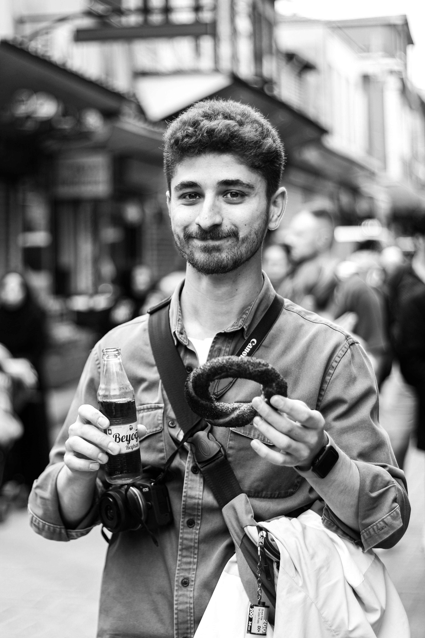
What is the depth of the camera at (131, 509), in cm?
191.7
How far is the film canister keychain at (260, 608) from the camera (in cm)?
170.4
